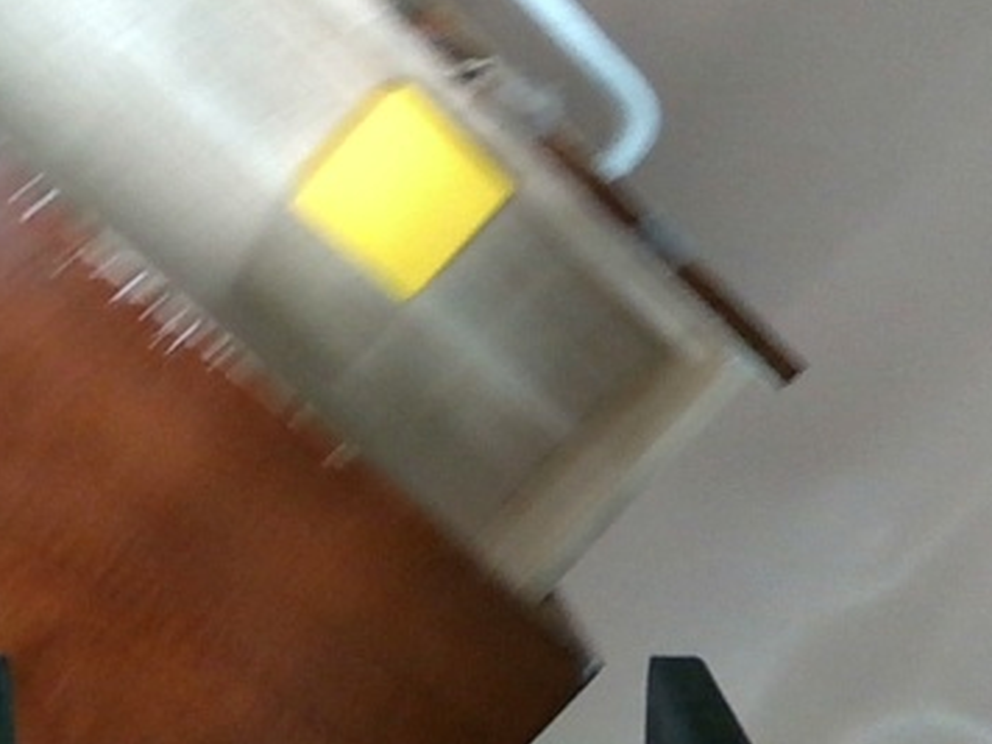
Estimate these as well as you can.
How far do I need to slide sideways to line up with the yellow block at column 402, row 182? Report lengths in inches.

0.5in right

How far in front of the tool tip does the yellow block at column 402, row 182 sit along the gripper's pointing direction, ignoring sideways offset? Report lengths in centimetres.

17.4cm

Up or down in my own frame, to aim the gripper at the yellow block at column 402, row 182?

up

